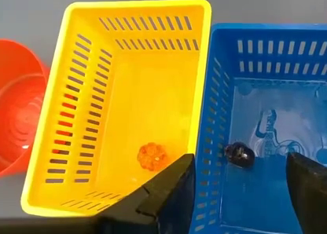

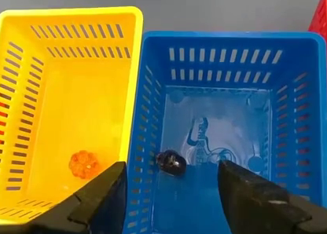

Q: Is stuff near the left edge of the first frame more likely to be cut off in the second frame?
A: yes
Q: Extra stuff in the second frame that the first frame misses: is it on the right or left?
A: right
